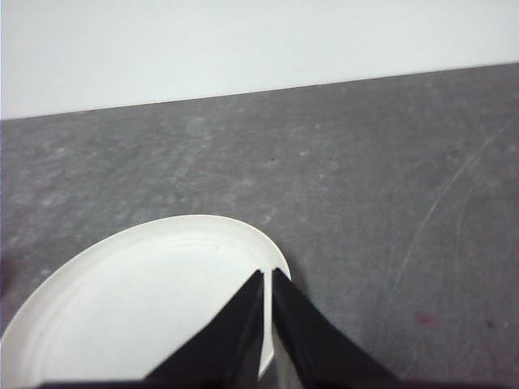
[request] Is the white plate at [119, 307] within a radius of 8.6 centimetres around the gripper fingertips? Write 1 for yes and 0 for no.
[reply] 0
